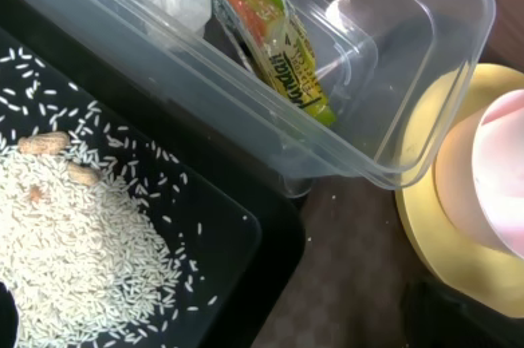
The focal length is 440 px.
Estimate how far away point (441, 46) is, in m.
0.243
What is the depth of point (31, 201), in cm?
24.1
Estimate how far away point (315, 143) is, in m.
0.192
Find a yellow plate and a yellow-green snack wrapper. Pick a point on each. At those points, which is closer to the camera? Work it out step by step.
Yellow plate: pixel (519, 288), depth ≈ 31.4 cm
Yellow-green snack wrapper: pixel (253, 12), depth ≈ 27.8 cm
Compare the depths: 27.8 < 31.4
Answer: yellow-green snack wrapper
